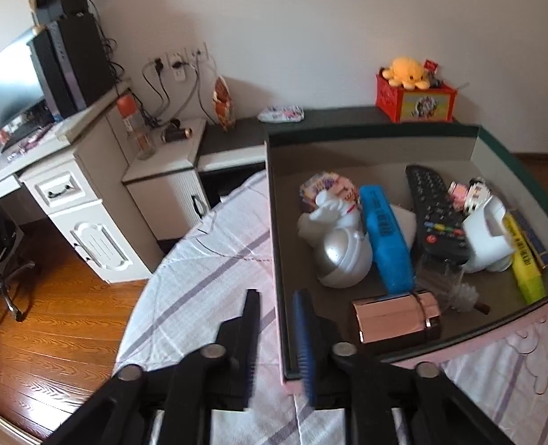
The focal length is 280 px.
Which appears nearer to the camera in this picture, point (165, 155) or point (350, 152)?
point (350, 152)

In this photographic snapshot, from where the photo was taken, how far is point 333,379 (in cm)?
6.9

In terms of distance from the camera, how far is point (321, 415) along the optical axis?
5.65 inches

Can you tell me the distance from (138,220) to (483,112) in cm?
193.8

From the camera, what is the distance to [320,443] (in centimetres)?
12.9

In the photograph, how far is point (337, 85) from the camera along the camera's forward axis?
112.3cm

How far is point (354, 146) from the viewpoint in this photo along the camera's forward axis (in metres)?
0.293

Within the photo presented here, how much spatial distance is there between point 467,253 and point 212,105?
47.12 inches

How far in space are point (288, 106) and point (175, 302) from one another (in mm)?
1140

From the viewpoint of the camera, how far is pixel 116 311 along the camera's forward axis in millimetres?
1027

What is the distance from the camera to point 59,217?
800 millimetres

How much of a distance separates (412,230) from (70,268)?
164.0cm

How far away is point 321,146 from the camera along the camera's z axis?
0.954ft

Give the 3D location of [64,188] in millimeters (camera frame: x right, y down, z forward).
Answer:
(-698, -117, 715)

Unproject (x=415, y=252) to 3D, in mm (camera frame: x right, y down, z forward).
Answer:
(111, 23, 194)

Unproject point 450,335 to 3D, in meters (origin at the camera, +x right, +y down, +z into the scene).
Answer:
(0.130, 0.083, 0.160)

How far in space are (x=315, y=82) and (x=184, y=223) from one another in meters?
0.844

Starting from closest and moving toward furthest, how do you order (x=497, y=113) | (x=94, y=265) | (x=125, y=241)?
(x=125, y=241), (x=94, y=265), (x=497, y=113)

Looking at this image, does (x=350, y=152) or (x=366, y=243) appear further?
(x=350, y=152)

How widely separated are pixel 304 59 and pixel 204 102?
1.575 ft

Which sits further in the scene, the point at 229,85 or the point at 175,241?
the point at 175,241

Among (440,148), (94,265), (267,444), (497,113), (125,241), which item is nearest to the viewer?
(267,444)

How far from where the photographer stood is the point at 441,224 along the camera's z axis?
0.191 m
